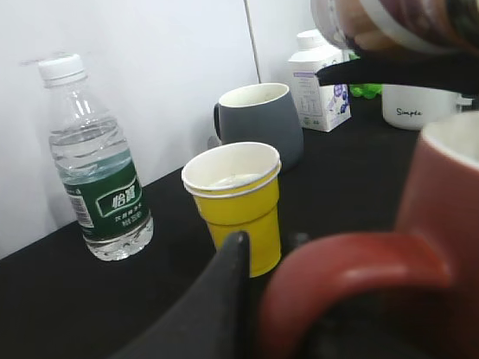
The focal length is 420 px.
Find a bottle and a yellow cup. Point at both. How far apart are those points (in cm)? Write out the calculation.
Bottle: at (90, 152), depth ≈ 33.7 cm
Yellow cup: at (234, 174), depth ≈ 34.3 cm
Difference across the image ≈ 11.5 cm
Depth difference = 34.3 − 33.7 = 0.6 cm
Total distance = √(difference across the image² + depth difference²) = √(11.5² + 0.6²) = 11.5 cm
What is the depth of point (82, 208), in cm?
34.8
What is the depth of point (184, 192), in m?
0.463
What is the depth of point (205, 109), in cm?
54.2
